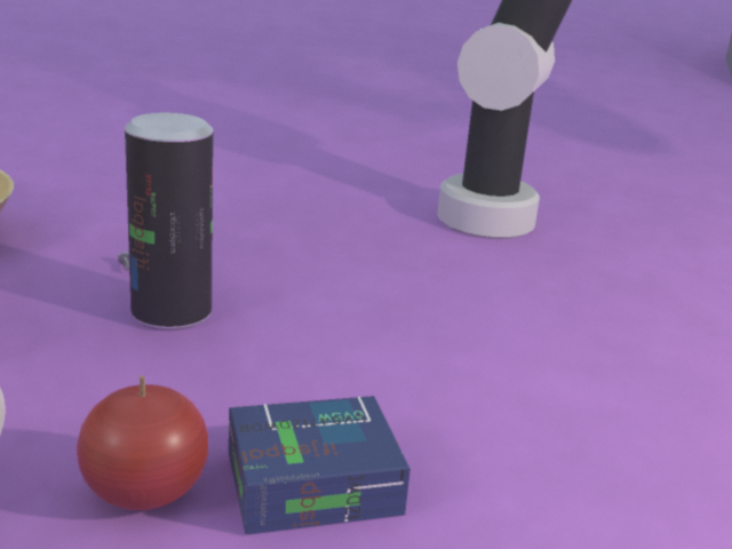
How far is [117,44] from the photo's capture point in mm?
1470

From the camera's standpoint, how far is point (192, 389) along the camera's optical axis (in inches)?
20.90

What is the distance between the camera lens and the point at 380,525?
431 mm

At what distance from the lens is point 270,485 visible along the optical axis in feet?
1.344

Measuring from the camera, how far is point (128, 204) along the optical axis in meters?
0.569

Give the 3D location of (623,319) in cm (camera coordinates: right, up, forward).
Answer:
(19.3, -3.4, 66.1)

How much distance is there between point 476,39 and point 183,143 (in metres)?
0.303

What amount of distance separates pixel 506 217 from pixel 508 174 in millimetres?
39

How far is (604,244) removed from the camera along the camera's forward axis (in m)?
0.804

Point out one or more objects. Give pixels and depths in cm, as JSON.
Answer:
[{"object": "box", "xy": [315, 463], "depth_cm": 42.4}, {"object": "can", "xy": [169, 219], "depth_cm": 55.9}]

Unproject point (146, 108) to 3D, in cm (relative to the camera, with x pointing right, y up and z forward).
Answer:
(-26.9, 20.4, 111.4)

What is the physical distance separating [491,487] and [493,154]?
385 millimetres

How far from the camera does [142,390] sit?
416 millimetres

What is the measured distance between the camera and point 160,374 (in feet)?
1.784

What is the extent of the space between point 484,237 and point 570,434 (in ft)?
1.001
